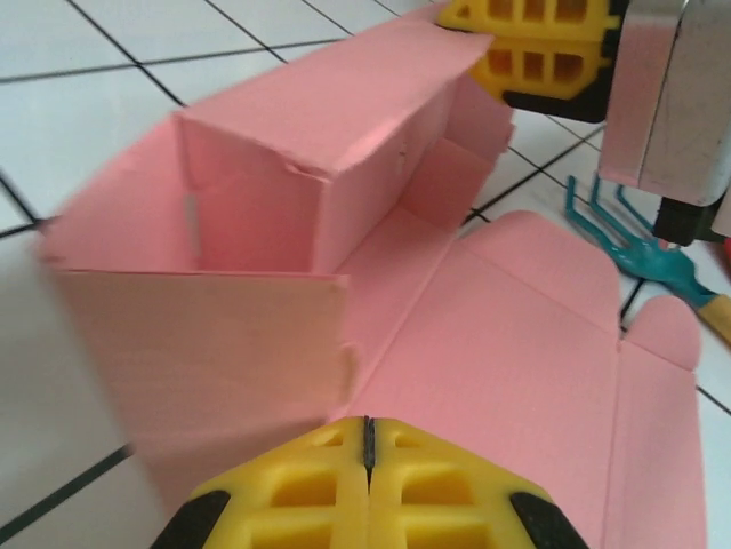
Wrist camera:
larger camera distance the spot at (289, 490) or the spot at (424, 359):
spot at (424, 359)
the spot at (151, 219) z-depth (cm):
8.6
the spot at (540, 268)/the spot at (690, 177) farther from lens:
spot at (540, 268)
lens-to-spot at (420, 57) distance (cm):
13.0
lens-to-spot at (143, 158) distance (cm):
8.1
line length the spot at (424, 359) to the spot at (540, 268) (cm):
10.8
